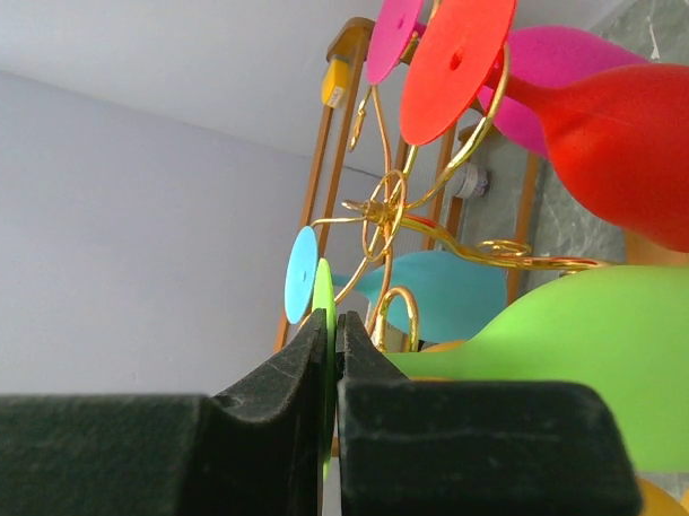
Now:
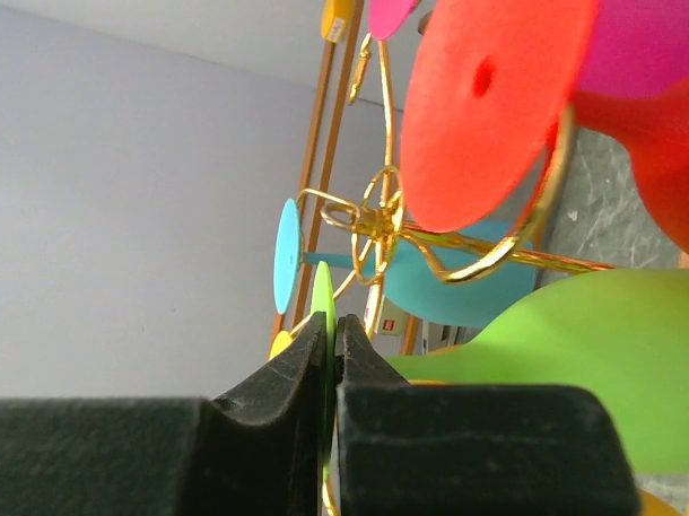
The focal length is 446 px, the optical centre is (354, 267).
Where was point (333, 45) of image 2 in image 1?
[332, 110]
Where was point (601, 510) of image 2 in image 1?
on the gripper
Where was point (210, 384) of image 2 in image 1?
hidden
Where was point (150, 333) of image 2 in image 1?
[142, 381]
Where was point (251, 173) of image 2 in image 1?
[246, 229]
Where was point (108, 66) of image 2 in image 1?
[118, 131]
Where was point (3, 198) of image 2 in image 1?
[6, 246]
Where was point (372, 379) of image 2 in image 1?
on the gripper
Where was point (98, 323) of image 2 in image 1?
[90, 371]
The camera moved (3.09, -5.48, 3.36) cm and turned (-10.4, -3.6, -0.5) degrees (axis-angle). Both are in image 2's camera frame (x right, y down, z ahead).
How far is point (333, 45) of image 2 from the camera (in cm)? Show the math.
In image 1: (332, 110)
Lens distortion: small
Corrected for the turn = (332, 110) rotated by (10.4, 3.6, 0.5) degrees = (361, 12)
Shift in y = 12 - 45 = -33 px
Pixels from centre = 12 - 267 = -255 px
Depth = (focal length × move down - pixels from centre × move ahead) / shift = (446 × (-5.48) - (-255) × 3.36) / (-33) = (-2444.08 - (-856.8)) / (-33) = -1587.28 / (-33) = 48.1 cm
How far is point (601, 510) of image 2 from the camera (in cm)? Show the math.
In image 1: it moves with the camera, so can't triangulate
Depth ≈ 2.9 cm
